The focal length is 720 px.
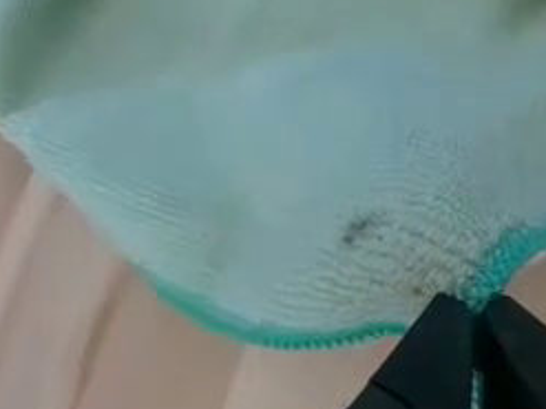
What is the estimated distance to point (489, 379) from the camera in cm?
8.4

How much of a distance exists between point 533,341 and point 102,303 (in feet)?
0.63

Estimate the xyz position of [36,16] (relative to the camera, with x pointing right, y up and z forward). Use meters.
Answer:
(-0.073, 0.059, 0.244)

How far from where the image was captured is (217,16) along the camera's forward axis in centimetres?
24.0

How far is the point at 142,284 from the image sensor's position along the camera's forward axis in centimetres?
25.2

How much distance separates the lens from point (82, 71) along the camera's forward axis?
0.793 feet

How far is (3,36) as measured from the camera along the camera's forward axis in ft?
0.79

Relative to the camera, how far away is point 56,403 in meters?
0.25

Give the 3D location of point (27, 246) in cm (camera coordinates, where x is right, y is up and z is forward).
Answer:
(-8.1, -1.4, 26.3)

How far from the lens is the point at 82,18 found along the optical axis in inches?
9.73

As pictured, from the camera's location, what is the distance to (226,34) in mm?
237

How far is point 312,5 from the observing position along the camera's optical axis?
9.14 inches

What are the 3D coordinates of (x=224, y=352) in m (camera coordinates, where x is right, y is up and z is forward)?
(-0.015, -0.049, 0.242)
